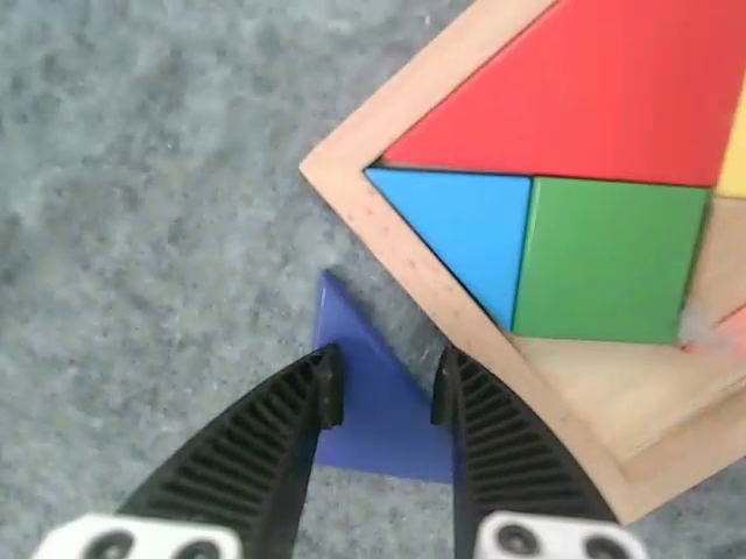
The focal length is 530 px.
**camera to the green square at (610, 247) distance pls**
Approximately 11.5 cm.

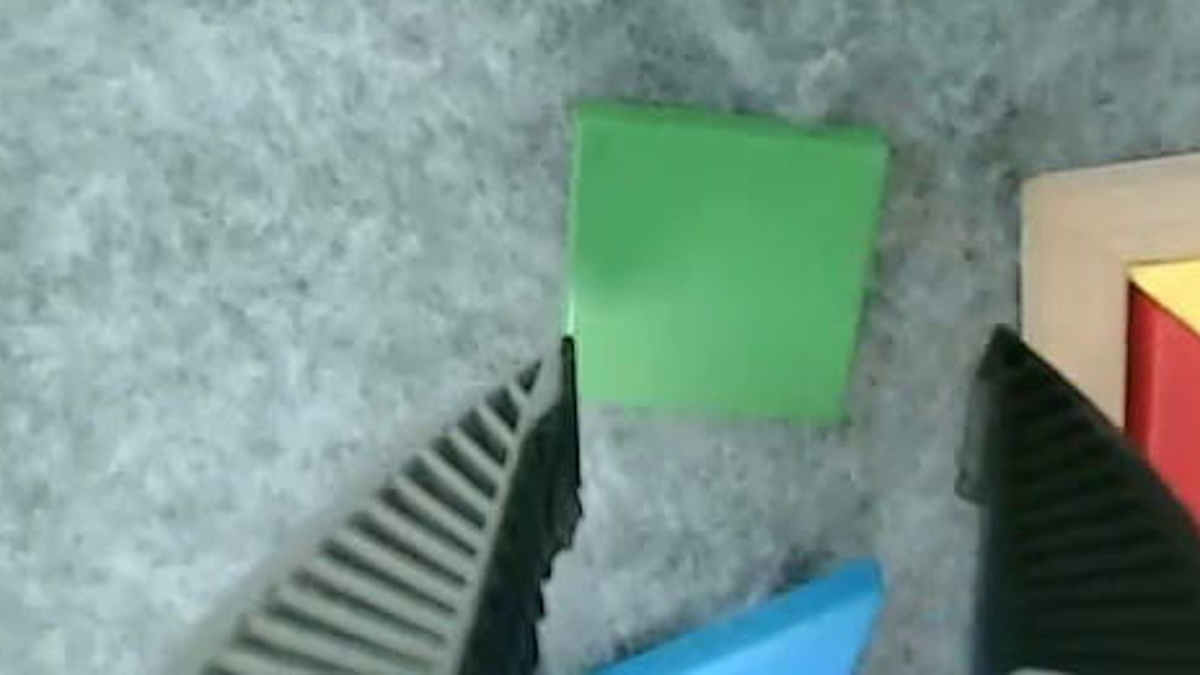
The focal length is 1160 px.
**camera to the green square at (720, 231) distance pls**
Approximately 14.0 cm.

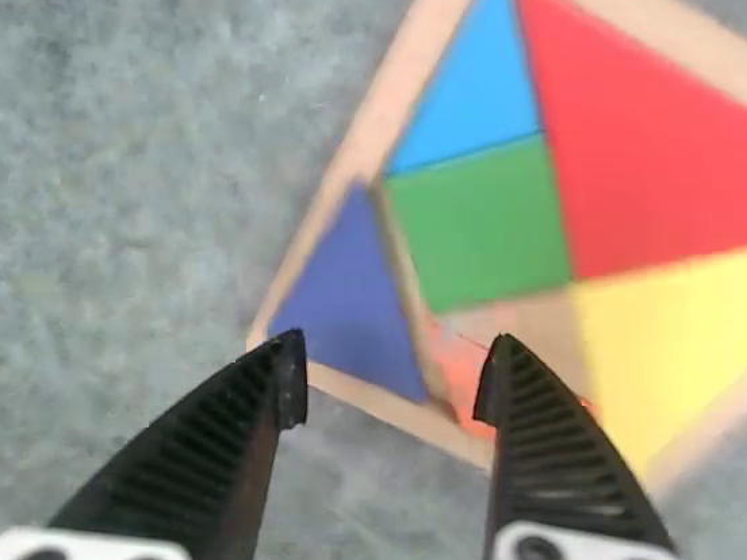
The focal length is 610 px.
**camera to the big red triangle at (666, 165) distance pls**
Approximately 14.3 cm.

